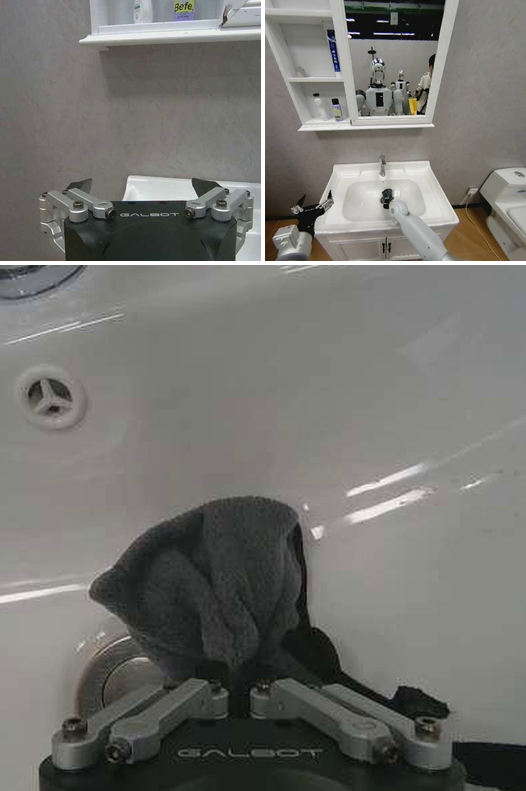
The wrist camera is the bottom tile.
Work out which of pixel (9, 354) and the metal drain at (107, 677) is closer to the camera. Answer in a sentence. Depth-wise, of pixel (9, 354) and the metal drain at (107, 677), the nearer is pixel (9, 354).
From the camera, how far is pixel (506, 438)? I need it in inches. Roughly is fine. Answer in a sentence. The depth of pixel (506, 438) is 8 in.
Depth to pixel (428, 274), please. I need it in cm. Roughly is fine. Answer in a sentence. Pixel (428, 274) appears at a camera distance of 20 cm.
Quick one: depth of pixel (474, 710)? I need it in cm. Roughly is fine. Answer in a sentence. Pixel (474, 710) has a depth from the camera of 20 cm.
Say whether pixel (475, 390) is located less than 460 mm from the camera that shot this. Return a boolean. true
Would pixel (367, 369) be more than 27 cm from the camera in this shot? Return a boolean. false
